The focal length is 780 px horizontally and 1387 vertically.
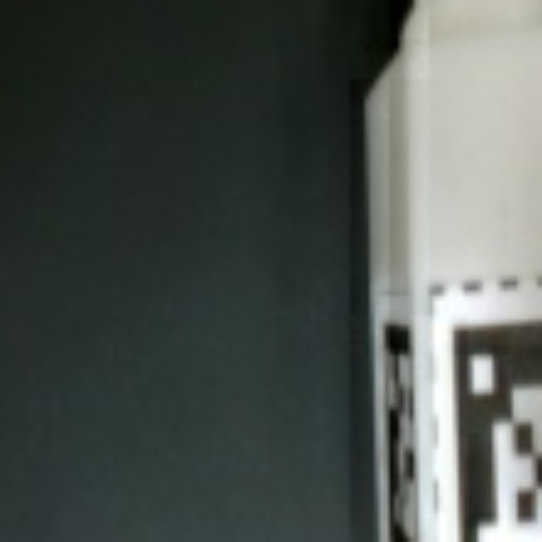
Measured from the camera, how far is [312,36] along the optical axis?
13.7cm

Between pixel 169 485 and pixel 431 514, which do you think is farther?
pixel 169 485

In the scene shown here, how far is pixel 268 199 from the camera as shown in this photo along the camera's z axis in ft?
0.447

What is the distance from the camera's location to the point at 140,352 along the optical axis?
13.5cm

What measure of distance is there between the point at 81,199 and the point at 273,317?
36 millimetres

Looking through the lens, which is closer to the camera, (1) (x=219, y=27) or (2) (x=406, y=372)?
(2) (x=406, y=372)

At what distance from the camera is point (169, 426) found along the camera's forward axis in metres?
0.135

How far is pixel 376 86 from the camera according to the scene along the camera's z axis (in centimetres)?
12.8

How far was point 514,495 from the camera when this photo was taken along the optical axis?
0.108 meters

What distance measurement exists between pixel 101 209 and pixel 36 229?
11 mm

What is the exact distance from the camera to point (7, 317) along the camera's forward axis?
0.133 metres

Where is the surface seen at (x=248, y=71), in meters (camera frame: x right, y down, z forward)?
(-0.004, -0.020, 0.136)

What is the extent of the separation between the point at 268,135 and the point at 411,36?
0.029m

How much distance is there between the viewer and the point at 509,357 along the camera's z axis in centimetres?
10.9

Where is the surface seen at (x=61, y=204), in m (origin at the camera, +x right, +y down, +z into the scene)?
(-0.037, -0.007, 0.134)

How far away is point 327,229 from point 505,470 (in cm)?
4.1

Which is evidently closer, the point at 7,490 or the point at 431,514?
the point at 431,514
